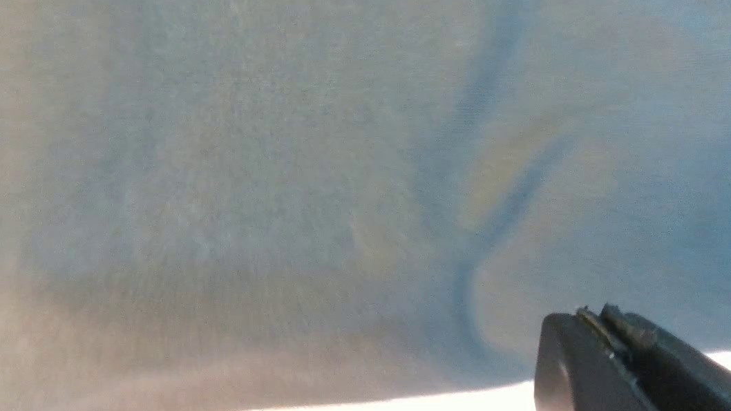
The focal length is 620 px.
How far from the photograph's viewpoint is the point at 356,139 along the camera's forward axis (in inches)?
7.44

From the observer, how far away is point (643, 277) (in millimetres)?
216

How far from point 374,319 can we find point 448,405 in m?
0.04

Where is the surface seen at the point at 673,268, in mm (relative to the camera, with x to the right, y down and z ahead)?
(106, 22, 218)

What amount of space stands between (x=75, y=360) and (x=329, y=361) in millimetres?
76

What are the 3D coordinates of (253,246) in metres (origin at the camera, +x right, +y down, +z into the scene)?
(-0.034, 0.012, 0.188)

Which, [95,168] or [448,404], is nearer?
[95,168]

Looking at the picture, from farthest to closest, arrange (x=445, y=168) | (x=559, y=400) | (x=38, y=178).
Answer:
1. (x=445, y=168)
2. (x=38, y=178)
3. (x=559, y=400)

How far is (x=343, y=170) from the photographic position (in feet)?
0.62

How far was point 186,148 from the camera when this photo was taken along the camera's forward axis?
0.18 metres

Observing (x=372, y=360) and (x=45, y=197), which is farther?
(x=372, y=360)

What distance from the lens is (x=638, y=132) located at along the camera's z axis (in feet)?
0.68

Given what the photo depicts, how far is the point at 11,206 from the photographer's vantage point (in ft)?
0.57

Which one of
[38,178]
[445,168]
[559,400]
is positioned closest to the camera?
[559,400]

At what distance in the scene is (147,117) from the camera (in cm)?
17.7

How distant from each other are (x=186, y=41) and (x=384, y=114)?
0.199 ft

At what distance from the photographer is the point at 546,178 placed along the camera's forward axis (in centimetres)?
20.3

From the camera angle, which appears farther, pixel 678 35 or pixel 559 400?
pixel 678 35

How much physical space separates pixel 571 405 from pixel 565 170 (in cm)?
12.0

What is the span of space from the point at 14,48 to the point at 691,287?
0.741ft

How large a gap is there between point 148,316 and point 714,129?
193 mm

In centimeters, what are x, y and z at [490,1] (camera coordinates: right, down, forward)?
(3.8, -6.1, 18.9)

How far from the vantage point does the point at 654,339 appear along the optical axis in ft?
0.35
